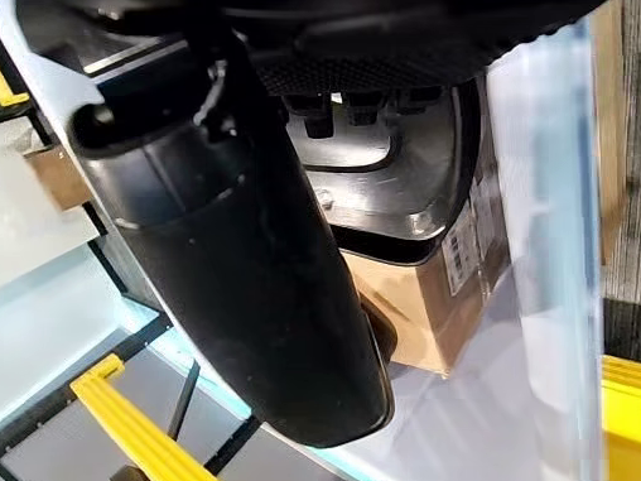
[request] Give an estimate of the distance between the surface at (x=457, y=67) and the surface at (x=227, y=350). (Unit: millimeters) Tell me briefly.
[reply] Estimated: 62 mm.
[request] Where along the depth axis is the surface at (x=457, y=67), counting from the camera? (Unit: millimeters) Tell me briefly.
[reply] 62 mm, roughly.
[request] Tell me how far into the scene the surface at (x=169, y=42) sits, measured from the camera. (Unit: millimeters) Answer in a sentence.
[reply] I'd say 51 mm.
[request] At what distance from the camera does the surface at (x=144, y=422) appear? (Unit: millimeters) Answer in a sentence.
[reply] The depth is 751 mm.
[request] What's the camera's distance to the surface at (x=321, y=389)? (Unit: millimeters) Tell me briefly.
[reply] 79 mm or so.
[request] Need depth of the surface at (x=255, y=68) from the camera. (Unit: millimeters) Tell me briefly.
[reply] About 61 mm from the camera.
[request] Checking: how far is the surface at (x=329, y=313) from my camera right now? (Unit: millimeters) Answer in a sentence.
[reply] Its depth is about 73 mm.
